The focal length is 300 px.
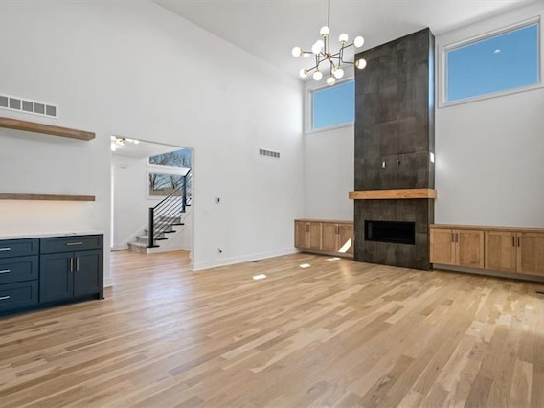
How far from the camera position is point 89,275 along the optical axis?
405cm

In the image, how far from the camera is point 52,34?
4.20 meters

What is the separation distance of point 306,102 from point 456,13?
401 cm

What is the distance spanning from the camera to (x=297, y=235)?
850 centimetres

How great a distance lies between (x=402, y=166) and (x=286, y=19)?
154 inches

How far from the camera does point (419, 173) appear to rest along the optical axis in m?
6.35

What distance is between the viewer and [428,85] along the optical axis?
6.31 m

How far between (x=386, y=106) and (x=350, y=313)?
201 inches

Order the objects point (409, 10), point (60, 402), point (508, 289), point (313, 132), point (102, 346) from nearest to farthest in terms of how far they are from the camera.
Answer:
point (60, 402)
point (102, 346)
point (508, 289)
point (409, 10)
point (313, 132)

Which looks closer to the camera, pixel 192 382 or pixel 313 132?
pixel 192 382

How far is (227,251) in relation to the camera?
264 inches

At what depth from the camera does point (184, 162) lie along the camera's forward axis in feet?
38.8

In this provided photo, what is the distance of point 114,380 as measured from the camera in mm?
2155

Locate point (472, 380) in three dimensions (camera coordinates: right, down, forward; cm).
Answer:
(149, 132, 224)

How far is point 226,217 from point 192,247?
3.42 feet

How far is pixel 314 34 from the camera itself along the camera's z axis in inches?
255

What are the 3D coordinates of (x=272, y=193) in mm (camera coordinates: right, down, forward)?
(6, -268, 7885)

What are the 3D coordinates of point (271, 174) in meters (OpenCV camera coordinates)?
(-0.02, -0.77, 7.85)

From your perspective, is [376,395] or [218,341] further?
[218,341]

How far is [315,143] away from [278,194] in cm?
195

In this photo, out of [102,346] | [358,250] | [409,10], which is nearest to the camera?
[102,346]

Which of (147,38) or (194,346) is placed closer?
(194,346)

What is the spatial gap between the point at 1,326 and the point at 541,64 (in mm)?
8956
